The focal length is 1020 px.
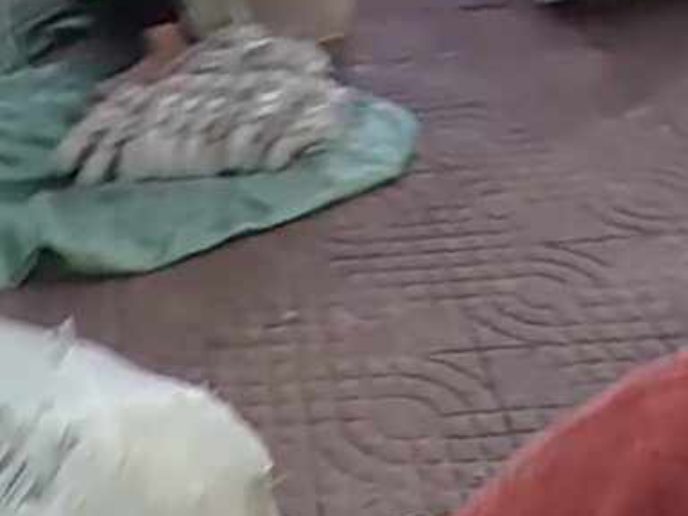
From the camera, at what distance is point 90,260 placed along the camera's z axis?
5.011ft

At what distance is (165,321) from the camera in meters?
1.405

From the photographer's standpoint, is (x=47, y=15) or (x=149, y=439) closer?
(x=149, y=439)

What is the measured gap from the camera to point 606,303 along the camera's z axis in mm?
1451

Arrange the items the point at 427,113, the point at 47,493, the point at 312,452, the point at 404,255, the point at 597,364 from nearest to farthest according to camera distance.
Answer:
the point at 47,493 → the point at 312,452 → the point at 597,364 → the point at 404,255 → the point at 427,113

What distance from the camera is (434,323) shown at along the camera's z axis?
4.780 feet

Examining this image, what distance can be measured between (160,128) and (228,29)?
197 millimetres

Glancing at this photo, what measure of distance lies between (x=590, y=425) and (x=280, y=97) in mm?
1487

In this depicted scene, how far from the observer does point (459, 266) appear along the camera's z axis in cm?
157.1

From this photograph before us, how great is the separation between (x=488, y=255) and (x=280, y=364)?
0.388 metres

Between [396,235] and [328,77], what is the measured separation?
1.019 ft

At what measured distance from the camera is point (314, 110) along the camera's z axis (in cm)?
171.2

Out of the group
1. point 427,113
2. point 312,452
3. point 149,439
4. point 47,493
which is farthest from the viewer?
point 427,113

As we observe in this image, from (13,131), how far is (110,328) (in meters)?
0.527

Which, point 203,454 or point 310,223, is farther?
point 310,223

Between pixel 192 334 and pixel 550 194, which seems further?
pixel 550 194

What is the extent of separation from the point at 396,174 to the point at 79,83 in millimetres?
613

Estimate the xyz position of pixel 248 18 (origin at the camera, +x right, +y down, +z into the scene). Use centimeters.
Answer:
(-15.6, -38.8, 165.2)

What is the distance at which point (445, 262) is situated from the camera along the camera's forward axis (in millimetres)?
1585

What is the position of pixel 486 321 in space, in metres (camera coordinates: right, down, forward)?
(0.199, 0.091, 1.482)

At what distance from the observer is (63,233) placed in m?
1.524

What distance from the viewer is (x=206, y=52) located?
169.0 cm

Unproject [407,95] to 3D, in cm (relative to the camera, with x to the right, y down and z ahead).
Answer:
(11.1, -29.0, 186.4)
